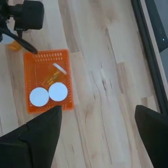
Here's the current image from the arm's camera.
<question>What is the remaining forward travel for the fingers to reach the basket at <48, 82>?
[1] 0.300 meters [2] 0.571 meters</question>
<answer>[1] 0.300 meters</answer>
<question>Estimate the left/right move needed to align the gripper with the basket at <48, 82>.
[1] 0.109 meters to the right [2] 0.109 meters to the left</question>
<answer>[2] 0.109 meters to the left</answer>
